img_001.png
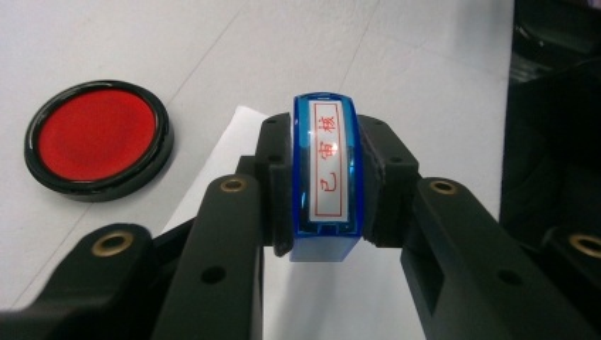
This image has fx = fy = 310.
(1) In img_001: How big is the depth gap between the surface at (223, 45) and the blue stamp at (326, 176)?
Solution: ~12.0 cm
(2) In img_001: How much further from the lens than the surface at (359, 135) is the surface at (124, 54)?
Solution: ~10.4 cm
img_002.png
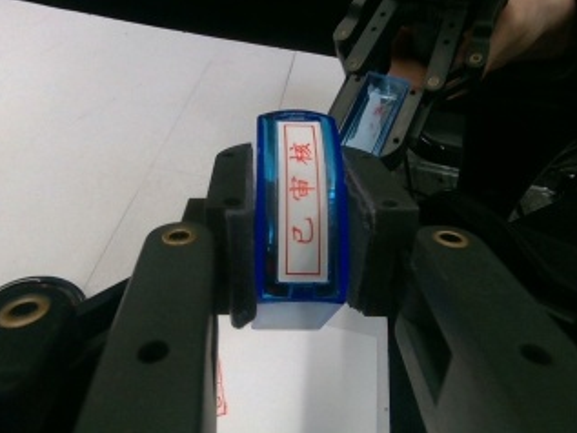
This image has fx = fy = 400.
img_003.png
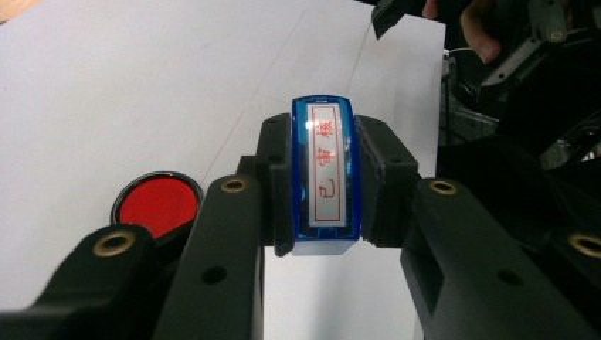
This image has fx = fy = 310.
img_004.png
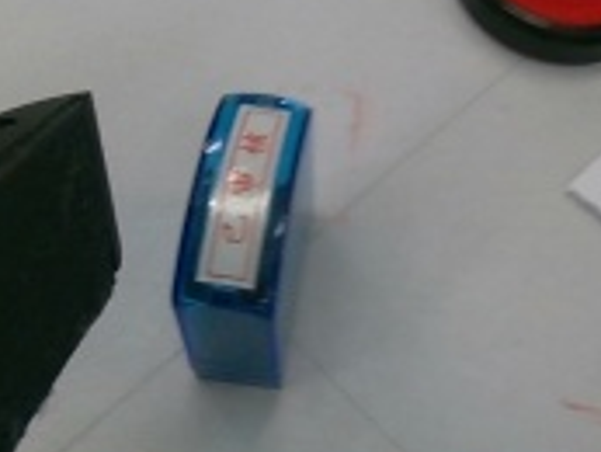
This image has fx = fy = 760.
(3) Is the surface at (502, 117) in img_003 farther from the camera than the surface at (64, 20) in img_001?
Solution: yes
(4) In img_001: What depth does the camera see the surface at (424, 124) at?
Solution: ~19.3 cm
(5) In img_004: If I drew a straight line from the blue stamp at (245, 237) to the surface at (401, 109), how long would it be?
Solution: ~9.6 cm
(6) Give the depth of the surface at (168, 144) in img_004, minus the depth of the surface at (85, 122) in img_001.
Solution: 5.5 cm
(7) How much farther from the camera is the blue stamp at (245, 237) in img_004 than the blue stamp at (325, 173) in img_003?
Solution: 6.0 cm
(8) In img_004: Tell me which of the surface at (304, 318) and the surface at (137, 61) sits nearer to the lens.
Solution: the surface at (304, 318)
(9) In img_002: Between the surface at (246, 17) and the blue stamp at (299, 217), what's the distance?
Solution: ~53.5 cm
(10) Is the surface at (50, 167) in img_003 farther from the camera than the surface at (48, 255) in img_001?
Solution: yes
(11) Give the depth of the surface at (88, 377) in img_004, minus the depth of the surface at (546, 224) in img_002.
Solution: -16.0 cm
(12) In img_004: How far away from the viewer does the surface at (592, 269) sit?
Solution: ~20.0 cm
